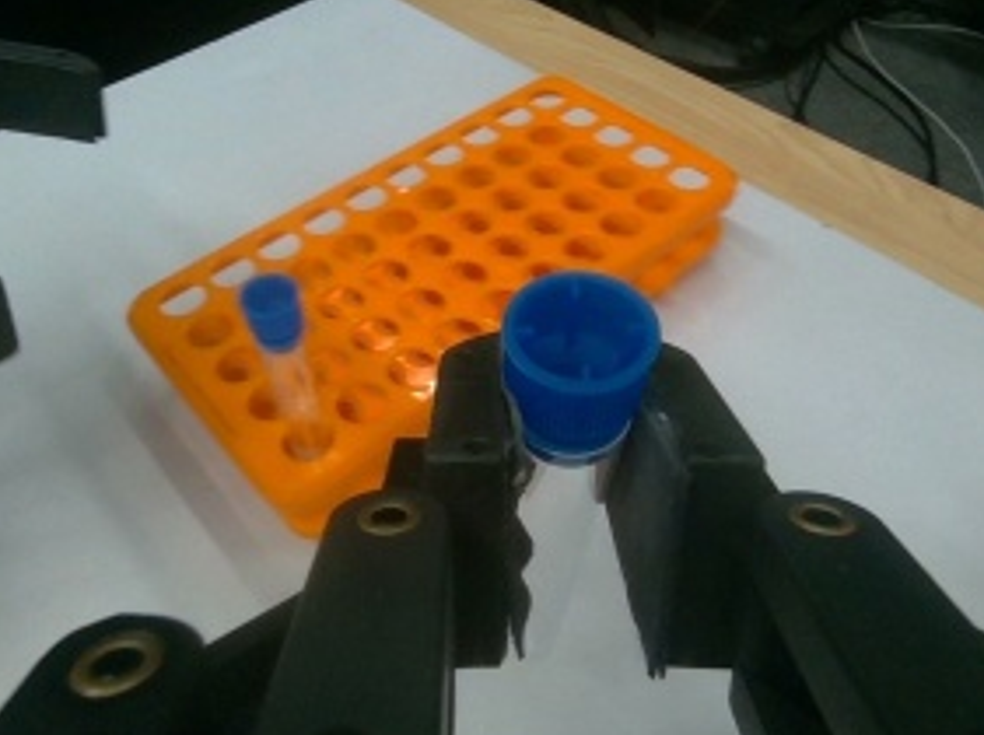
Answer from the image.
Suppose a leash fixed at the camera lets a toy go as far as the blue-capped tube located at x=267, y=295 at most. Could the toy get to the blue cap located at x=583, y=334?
yes
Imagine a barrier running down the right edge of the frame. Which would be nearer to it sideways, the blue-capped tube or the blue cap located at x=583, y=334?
the blue cap
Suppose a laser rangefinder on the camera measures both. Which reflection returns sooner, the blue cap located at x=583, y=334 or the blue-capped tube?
the blue cap
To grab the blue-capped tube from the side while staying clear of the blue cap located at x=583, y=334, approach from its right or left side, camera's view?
left
